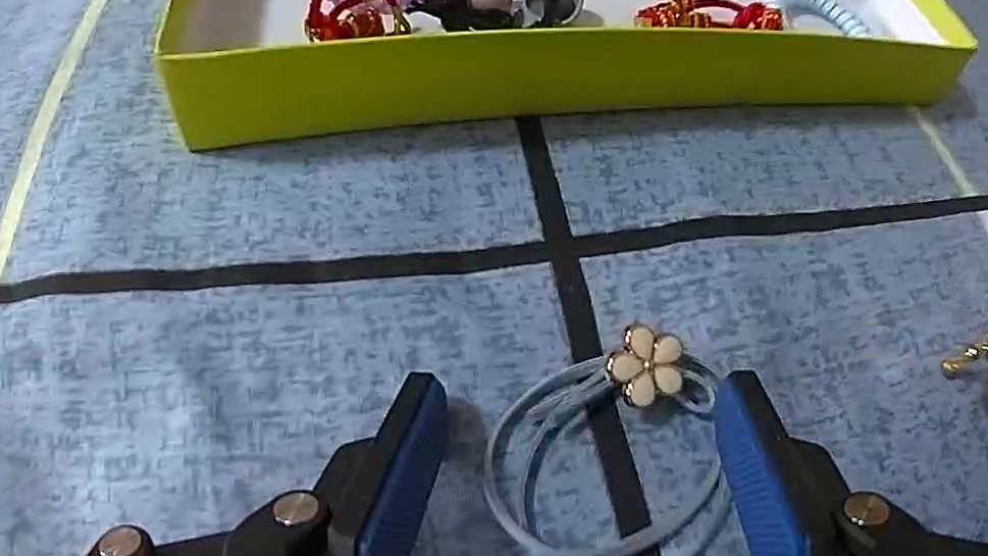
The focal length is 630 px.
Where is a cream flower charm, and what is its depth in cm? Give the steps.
Pixel: (646, 371)
Opposite edges: (627, 400), (669, 334)
Span in pixels = √((669 - 627)² + (400 - 334)²) = 78 px
True span ≈ 1.6 cm
Distance = focal length · true span / span in pixels = 630 · 1.6 / 78 = 12.9 cm
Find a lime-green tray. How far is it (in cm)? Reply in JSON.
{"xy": [227, 95], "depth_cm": 13.5}
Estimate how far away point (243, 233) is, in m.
0.135
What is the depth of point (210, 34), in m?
0.162
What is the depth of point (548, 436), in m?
0.123
